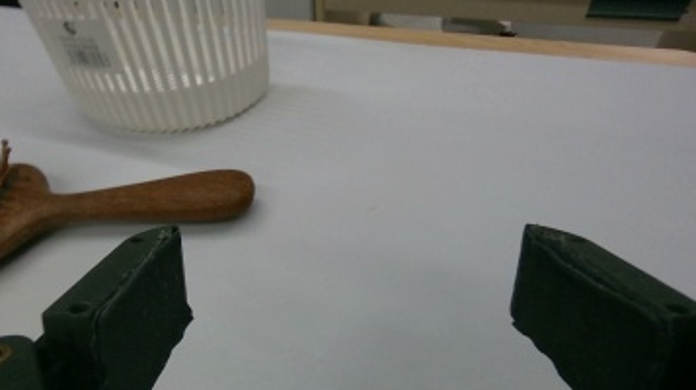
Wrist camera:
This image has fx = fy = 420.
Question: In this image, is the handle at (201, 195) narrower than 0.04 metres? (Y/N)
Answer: Y

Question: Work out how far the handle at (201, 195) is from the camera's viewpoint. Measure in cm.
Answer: approximately 20.4 centimetres

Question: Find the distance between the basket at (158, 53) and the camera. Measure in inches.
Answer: approximately 9.5 inches

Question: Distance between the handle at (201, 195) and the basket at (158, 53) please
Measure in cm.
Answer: approximately 9.9 centimetres

